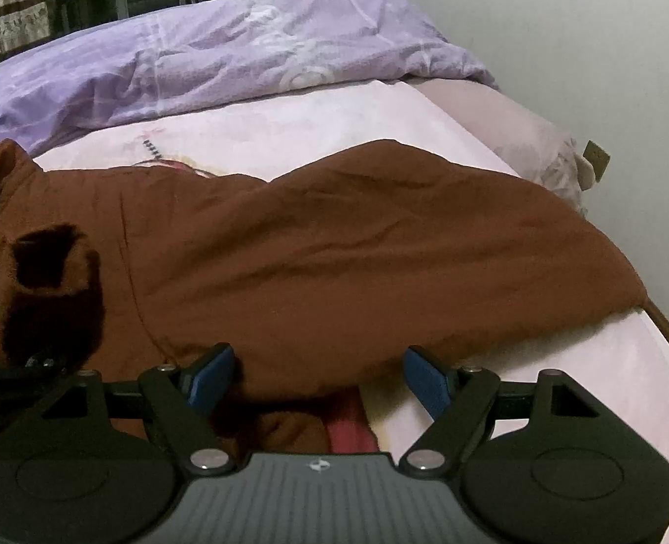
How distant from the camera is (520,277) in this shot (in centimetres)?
20.8

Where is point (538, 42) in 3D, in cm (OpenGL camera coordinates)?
(61.5, 67.4, -82.6)

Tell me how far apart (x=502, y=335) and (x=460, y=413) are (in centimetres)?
12.0

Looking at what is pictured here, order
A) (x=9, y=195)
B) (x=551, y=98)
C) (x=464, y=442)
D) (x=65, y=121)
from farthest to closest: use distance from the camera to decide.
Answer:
(x=551, y=98) → (x=65, y=121) → (x=9, y=195) → (x=464, y=442)

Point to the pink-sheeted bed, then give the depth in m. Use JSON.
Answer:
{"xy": [317, 127], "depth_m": 0.379}

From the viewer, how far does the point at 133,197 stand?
0.256 m

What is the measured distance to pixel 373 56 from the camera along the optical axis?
1.561ft

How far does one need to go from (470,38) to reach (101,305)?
1.368m

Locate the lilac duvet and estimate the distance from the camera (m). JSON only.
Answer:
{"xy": [199, 63], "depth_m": 0.411}

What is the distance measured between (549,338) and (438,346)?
9.8cm

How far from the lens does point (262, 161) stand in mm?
332

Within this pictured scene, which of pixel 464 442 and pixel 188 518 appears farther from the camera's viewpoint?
pixel 464 442

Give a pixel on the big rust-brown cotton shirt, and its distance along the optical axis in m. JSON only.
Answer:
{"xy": [367, 251], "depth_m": 0.212}

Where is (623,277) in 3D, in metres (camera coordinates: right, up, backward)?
(0.232, -0.005, -0.231)

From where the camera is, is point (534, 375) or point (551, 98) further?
point (551, 98)

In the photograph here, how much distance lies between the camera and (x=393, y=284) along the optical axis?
0.198m

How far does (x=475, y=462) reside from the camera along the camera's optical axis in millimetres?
55

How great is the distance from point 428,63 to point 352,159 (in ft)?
1.239

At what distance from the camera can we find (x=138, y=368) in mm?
155

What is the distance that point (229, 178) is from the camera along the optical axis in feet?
0.899
